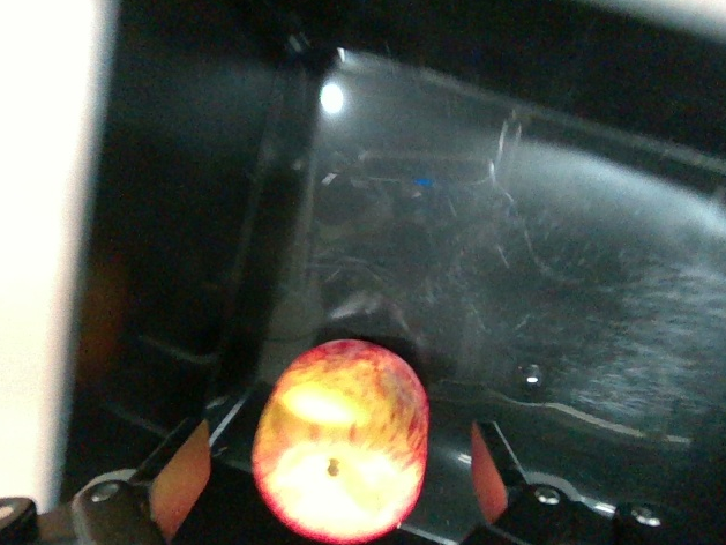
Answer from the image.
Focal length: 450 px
The point at (522, 515) lies at roughly 3.8 in from the camera.
The distance from the camera to the point at (466, 154) is 7.7 in.
The distance of the point at (514, 47) from the point at (502, 223) is about 3.1 in.
Between the point at (139, 403) and the point at (514, 47), the lens is nearest to the point at (514, 47).
